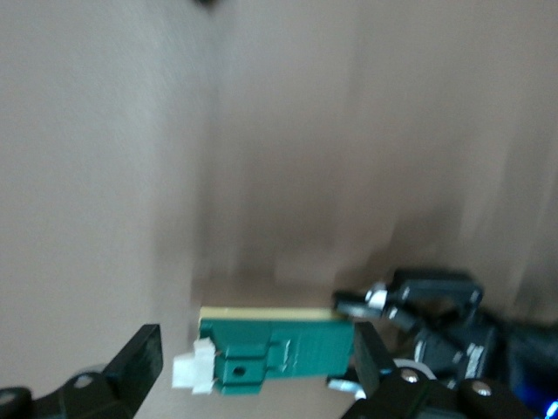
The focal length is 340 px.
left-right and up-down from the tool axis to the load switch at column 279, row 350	Right by 1.0 cm / down by 5.5 cm
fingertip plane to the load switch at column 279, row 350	8.2 cm
